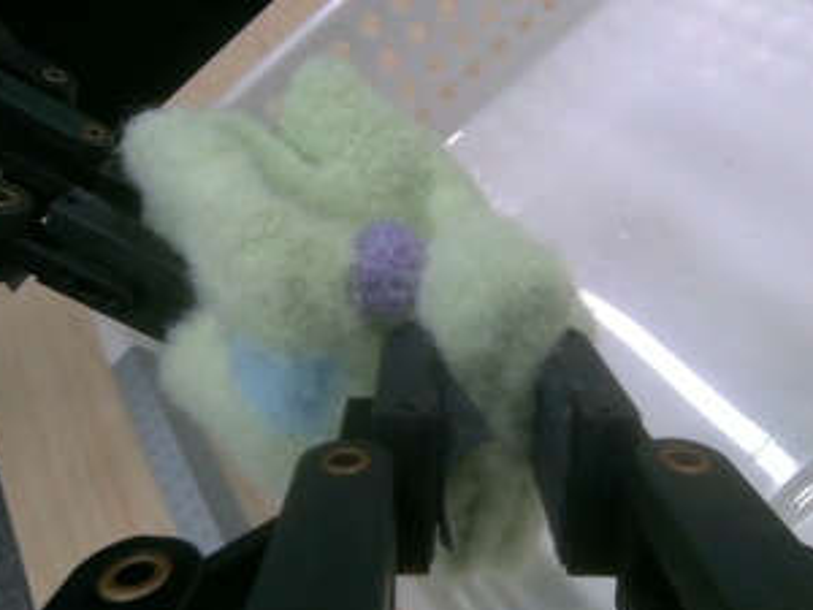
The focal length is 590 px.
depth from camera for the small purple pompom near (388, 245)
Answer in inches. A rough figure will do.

4

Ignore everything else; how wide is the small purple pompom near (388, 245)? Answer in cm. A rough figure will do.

1

